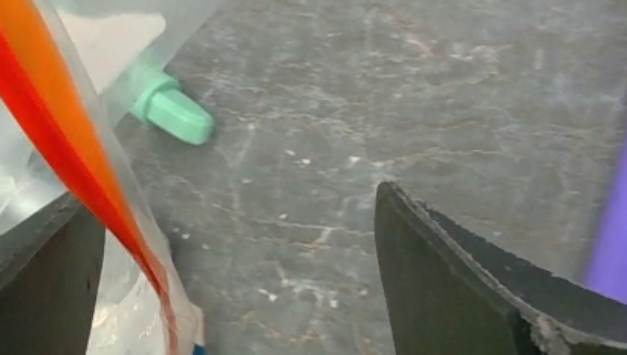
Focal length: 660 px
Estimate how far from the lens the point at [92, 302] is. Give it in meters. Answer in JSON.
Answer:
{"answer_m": 0.135}
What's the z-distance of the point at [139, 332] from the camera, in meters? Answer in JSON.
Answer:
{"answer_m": 0.315}
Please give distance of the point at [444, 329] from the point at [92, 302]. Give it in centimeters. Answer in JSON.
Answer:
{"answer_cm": 7.3}
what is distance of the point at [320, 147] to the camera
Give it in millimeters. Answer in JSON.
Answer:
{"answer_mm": 365}
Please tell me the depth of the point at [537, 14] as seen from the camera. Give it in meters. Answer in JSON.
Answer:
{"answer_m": 0.368}
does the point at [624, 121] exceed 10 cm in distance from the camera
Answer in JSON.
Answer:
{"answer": true}
